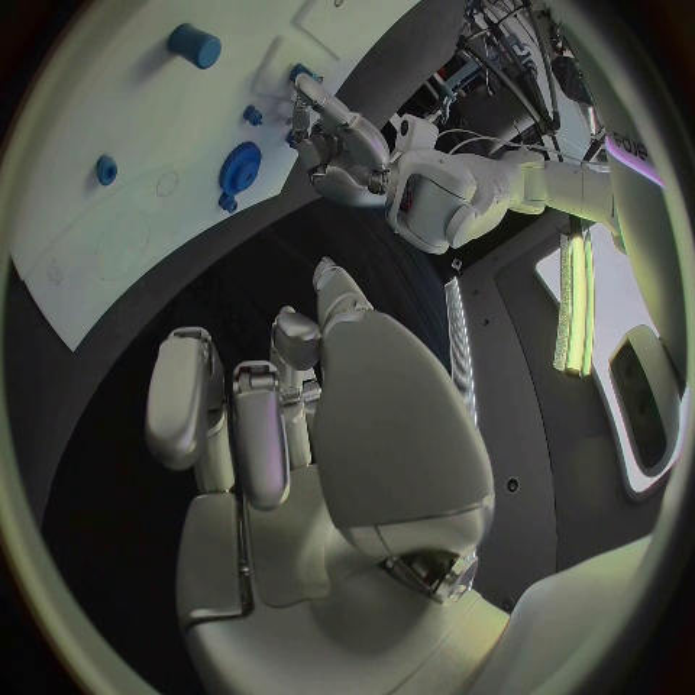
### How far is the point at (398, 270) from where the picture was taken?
About 168.0 cm from the camera.

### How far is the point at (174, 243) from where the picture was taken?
About 17.6 cm from the camera.

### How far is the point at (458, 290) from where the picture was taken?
About 233.3 cm from the camera.

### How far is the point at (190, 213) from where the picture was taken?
About 16.8 cm from the camera.

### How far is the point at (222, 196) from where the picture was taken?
About 19.7 cm from the camera.

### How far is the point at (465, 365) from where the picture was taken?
About 169.4 cm from the camera.

